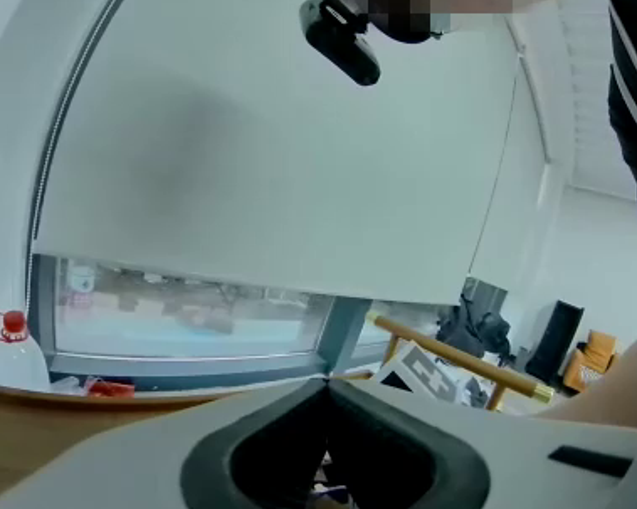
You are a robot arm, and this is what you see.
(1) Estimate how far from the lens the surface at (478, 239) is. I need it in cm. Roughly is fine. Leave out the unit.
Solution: 130
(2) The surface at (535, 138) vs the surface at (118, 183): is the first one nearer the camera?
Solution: No
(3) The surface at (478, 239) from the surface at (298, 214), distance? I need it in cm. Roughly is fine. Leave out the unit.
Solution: 119
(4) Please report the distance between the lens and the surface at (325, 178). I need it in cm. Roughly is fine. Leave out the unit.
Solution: 60
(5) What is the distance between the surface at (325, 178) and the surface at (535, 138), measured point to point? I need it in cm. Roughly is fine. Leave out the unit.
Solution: 258
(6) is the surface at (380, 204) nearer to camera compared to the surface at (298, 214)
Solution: No
